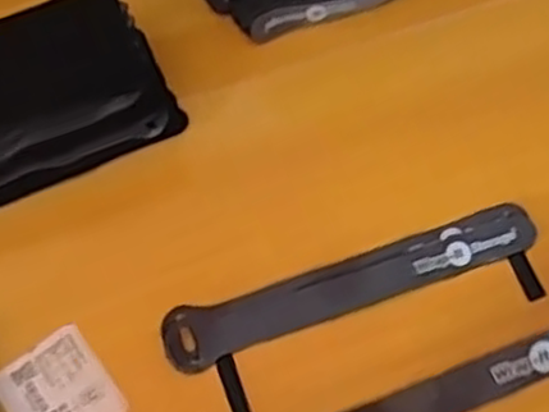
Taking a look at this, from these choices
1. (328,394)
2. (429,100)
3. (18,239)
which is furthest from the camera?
(429,100)

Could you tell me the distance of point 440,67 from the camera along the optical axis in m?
0.55

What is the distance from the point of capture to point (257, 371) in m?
0.43

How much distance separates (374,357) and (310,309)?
0.04 m

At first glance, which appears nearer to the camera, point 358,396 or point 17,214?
point 358,396

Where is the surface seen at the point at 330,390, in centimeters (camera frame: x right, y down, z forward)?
(2.9, 9.3, 43.3)

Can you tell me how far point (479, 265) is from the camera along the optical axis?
443 mm

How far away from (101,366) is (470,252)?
0.20 m

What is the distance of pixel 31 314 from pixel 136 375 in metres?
0.08

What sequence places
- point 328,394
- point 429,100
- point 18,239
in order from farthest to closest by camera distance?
point 429,100, point 18,239, point 328,394

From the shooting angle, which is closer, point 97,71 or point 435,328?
point 435,328

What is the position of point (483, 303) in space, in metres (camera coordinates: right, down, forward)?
(0.108, 0.051, 0.438)

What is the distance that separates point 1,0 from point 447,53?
0.28 metres

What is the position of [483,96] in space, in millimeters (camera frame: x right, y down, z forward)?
(134, -71, 540)

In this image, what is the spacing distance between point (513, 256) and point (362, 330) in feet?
0.29

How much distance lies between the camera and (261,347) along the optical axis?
44.0 centimetres

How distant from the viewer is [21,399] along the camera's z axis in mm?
439

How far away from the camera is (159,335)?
17.45 inches

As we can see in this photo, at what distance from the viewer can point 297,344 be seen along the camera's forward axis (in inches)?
17.36

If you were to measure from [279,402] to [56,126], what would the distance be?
18.7 cm

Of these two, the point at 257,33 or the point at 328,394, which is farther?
the point at 257,33

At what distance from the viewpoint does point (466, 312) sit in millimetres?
438

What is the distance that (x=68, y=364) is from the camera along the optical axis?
44.5cm
